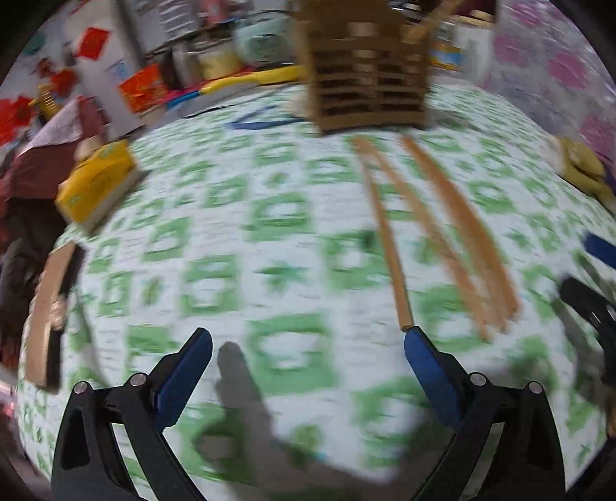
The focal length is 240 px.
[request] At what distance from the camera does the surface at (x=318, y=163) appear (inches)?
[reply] Maybe 8.2 inches.
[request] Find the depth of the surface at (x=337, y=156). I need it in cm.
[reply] Roughly 21.4 centimetres from the viewpoint.
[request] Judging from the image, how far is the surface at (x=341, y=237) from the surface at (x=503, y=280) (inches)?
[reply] It's about 4.6 inches.
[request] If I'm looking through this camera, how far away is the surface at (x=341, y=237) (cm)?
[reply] It's roughly 15.3 centimetres from the lens.
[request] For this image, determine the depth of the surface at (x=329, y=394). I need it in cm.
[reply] Its depth is about 9.7 centimetres.
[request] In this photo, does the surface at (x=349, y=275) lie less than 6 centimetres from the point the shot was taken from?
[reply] nope
